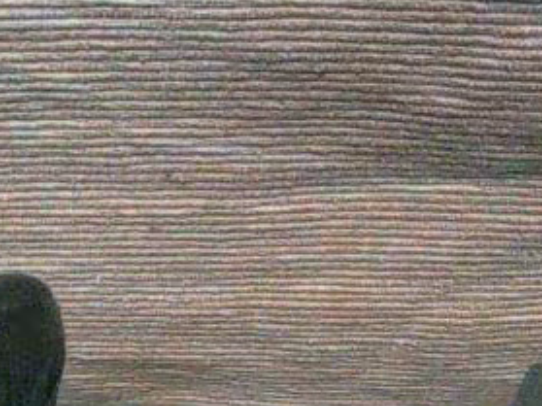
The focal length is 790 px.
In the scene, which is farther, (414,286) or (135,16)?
(414,286)

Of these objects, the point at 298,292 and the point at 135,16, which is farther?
the point at 298,292

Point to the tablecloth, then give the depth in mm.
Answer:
(259, 33), 97 mm

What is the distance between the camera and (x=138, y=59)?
0.329 ft

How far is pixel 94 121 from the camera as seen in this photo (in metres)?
0.10

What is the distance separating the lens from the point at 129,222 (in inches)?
4.51

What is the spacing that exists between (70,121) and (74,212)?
0.049 feet

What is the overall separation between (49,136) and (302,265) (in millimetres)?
42

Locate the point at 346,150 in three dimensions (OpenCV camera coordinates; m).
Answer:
(0.010, -0.007, 0.107)

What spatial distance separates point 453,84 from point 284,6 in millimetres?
24

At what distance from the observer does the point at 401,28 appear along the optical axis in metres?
0.10

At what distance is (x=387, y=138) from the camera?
105 mm

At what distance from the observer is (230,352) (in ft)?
0.43

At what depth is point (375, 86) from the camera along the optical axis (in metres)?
0.10

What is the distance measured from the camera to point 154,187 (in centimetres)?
11.1

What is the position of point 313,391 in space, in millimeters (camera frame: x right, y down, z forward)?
(8, 33, 137)
